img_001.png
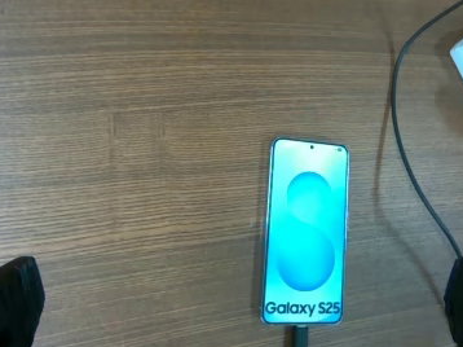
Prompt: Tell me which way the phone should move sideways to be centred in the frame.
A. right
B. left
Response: B

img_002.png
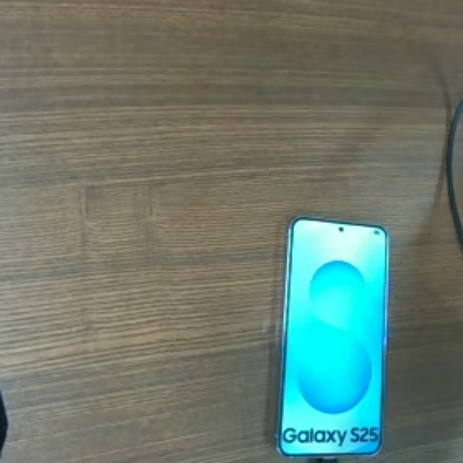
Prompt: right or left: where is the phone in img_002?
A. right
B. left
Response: A

